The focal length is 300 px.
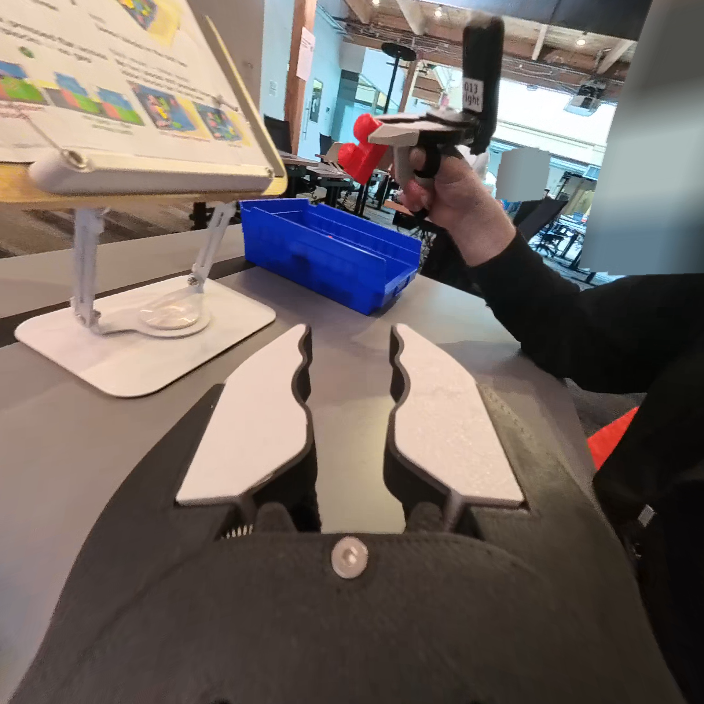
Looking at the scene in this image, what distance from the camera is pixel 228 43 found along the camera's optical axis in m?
4.809

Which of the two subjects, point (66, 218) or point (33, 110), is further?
point (66, 218)

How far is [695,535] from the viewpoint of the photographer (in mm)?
209

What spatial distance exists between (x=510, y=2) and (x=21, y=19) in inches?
181.98

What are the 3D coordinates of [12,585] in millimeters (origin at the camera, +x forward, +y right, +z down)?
(154, -177, 122)

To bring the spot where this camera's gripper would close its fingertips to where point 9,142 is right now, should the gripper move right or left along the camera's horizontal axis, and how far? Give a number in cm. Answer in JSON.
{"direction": "left", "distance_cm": 19.4}

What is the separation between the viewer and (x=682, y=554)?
0.211 m

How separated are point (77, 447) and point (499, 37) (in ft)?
1.775

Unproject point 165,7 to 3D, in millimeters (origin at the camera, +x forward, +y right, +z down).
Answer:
(290, -183, -339)

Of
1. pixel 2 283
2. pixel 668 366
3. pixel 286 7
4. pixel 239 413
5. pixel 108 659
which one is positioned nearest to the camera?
pixel 108 659

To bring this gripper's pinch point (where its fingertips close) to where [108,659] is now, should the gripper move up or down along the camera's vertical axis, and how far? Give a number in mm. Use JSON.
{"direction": "down", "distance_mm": 51}

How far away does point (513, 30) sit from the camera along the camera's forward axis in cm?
464.3

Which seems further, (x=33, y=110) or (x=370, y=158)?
(x=370, y=158)

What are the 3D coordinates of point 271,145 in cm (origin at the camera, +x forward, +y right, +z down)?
(37.5, -10.3, -26.2)

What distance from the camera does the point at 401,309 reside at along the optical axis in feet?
1.809

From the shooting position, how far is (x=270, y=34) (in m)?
4.728

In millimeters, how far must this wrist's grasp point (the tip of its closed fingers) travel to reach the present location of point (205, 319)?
287

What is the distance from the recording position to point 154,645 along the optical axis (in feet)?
0.132

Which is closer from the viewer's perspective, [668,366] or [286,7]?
[668,366]

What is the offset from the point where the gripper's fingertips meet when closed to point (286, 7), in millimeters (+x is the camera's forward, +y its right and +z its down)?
(4554, -1035, -5462)

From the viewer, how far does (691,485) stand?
8.61 inches

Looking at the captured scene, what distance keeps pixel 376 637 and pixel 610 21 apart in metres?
4.774

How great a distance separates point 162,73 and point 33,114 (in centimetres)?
14.0

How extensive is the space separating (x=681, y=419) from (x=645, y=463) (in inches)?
1.90

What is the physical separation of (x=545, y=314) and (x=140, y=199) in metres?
0.522

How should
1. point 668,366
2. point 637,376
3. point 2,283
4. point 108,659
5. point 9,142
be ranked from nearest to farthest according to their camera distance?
point 108,659 → point 9,142 → point 668,366 → point 2,283 → point 637,376

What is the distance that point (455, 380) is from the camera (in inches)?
3.69
